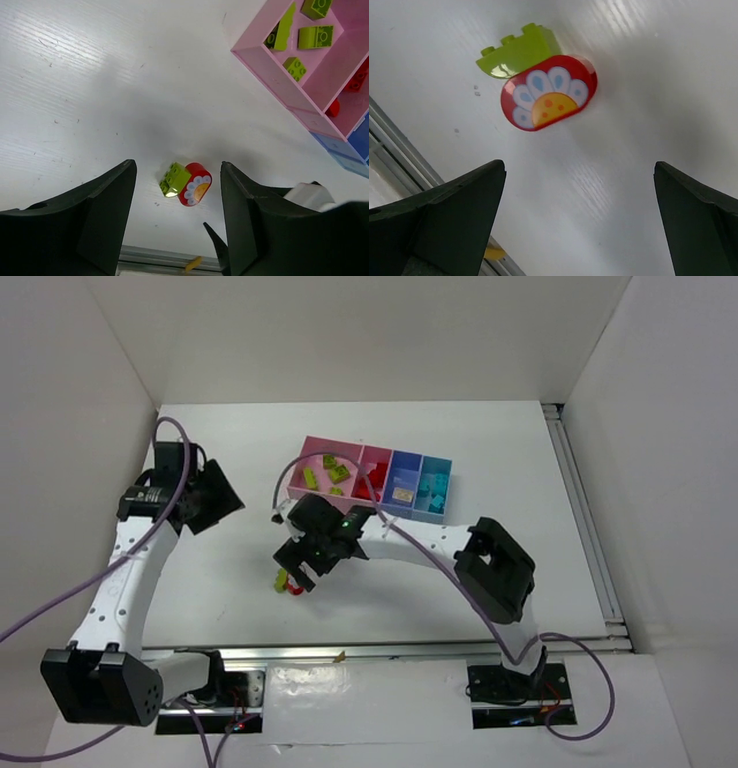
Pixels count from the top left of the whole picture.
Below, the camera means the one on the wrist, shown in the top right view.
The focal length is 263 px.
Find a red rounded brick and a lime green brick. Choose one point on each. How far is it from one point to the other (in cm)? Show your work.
Red rounded brick: at (549, 93), depth ≈ 16.5 cm
Lime green brick: at (517, 50), depth ≈ 16.0 cm
Gap across the image ≈ 3.2 cm
Depth gap = 16.5 − 16.0 = 0.5 cm
Distance = √(gap across the image² + depth gap²) = √(3.2² + 0.5²) = 3.2 cm
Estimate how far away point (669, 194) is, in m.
0.12
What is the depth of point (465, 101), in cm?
20.9
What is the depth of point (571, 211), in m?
0.23
